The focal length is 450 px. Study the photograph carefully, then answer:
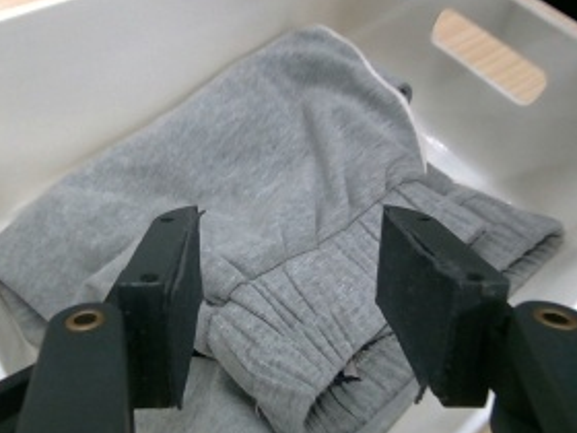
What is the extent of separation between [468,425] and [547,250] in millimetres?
141

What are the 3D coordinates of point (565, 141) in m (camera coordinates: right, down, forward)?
(0.140, -0.038, 0.236)

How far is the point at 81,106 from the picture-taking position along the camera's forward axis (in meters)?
0.207

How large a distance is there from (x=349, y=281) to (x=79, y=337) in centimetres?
13.3

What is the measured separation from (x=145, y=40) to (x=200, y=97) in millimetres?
41

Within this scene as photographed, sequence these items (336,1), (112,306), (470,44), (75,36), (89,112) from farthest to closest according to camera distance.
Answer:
(470,44) > (336,1) > (89,112) > (75,36) > (112,306)

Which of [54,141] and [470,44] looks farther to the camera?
[470,44]

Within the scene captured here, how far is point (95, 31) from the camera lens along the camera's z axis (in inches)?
7.40

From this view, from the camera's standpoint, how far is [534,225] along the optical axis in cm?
20.3

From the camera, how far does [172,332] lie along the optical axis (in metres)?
0.073

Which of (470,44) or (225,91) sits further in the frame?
(470,44)

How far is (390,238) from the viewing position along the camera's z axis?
9.7cm

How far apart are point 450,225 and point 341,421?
0.308 ft

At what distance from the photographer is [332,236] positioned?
19.7cm

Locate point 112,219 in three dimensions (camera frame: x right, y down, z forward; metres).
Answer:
(-0.084, 0.001, 0.206)

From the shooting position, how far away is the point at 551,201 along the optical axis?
24.8cm

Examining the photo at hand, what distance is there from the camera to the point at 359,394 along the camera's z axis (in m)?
0.166

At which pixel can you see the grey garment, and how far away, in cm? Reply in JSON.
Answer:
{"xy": [283, 155], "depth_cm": 23.2}
